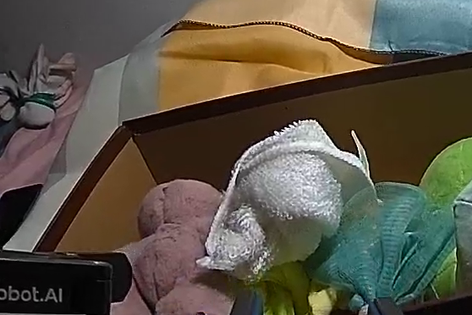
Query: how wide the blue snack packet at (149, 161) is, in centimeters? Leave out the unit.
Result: not in this picture
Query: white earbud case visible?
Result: no
